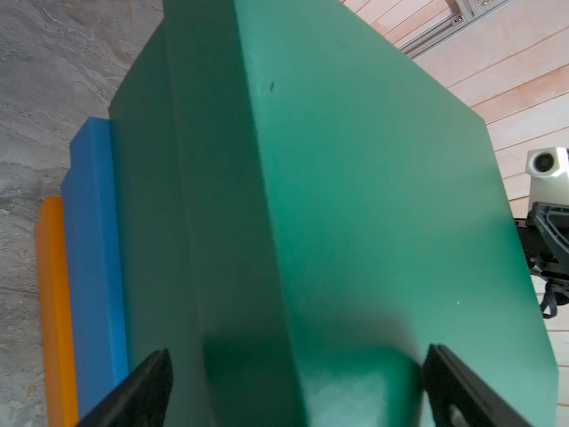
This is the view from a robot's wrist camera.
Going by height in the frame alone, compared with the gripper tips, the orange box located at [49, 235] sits higher.
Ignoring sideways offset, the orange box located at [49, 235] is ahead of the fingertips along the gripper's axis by 12.8 cm.
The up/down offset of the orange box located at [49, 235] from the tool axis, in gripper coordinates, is 4.3 cm down.
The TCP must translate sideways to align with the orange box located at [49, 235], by 19.5 cm left.
